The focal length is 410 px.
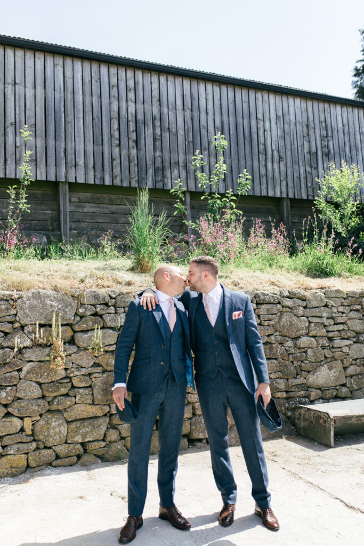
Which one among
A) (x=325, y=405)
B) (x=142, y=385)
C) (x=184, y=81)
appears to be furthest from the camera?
(x=184, y=81)

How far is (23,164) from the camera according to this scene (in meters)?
7.01

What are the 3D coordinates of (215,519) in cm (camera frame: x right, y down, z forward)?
(25, 183, 306)

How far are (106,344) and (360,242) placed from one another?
18.9 ft

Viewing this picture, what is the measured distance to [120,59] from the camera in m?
8.00

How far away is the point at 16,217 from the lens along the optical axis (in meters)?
7.50

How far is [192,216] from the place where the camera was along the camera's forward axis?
891 centimetres

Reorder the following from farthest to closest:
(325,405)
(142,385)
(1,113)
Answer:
(1,113) > (325,405) > (142,385)

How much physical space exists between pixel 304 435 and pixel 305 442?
0.16 m

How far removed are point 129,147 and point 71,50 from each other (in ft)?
6.56

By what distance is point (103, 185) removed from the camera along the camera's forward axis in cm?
824

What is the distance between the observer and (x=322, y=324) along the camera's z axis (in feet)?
18.3

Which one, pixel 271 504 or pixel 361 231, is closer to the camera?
pixel 271 504

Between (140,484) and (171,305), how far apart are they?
1289mm

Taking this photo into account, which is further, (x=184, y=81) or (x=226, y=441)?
(x=184, y=81)

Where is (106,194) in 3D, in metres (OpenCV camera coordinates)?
(-1.50, -1.56, 8.27)

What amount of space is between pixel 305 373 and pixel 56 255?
13.1 ft

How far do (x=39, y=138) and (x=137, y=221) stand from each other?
303cm

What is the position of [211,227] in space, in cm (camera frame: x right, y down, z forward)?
(50, -77, 698)

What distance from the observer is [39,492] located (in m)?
3.54

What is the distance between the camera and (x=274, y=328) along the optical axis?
17.3ft

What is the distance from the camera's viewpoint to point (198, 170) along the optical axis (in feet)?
28.2

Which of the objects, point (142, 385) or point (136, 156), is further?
point (136, 156)
